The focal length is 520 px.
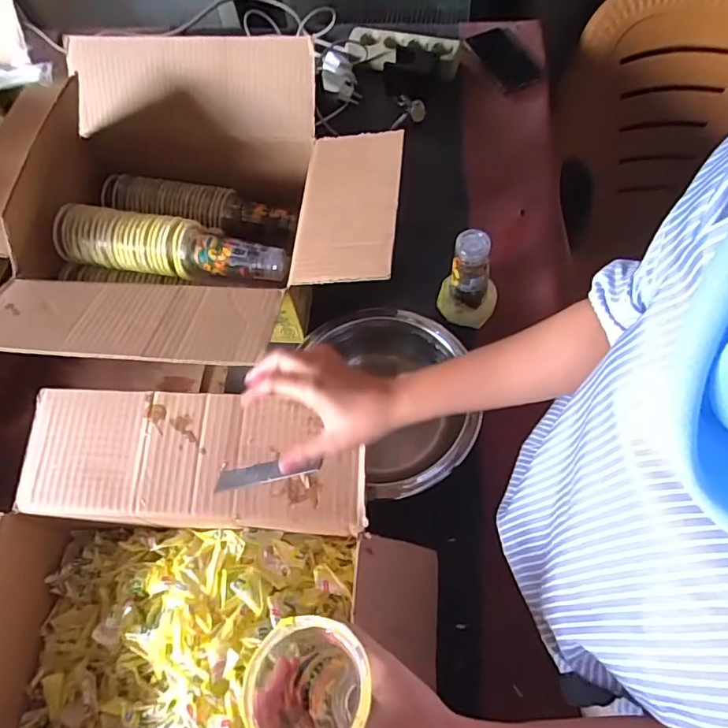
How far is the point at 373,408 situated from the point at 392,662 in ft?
0.579

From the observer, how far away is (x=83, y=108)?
70.6cm

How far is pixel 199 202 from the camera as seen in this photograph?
748 millimetres

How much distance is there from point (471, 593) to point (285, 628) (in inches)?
12.43

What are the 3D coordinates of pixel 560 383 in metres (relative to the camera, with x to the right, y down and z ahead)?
(0.153, 0.015, 0.408)

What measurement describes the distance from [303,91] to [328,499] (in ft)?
1.669

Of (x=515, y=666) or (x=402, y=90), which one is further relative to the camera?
(x=402, y=90)

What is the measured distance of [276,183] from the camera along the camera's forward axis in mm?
757

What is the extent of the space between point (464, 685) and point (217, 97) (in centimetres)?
73.1

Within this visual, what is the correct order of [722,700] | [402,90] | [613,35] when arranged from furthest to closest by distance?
[613,35] > [402,90] > [722,700]

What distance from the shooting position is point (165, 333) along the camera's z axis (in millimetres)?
540

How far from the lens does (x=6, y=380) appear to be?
703 millimetres

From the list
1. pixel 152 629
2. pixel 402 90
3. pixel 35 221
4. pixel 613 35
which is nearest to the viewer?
pixel 152 629

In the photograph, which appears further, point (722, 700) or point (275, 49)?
point (275, 49)

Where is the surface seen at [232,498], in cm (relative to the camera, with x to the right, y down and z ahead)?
(-12.1, 12.4, 48.2)

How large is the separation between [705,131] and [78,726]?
4.755ft

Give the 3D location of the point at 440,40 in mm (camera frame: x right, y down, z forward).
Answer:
(135, -568, 919)

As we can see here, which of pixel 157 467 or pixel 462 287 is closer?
pixel 157 467

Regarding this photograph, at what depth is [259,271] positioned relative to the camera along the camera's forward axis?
2.065 feet

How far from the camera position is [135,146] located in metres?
0.709

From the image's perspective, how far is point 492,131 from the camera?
33.83 inches

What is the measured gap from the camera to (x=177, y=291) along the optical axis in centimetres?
58.7

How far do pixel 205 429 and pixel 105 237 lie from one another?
30.6cm
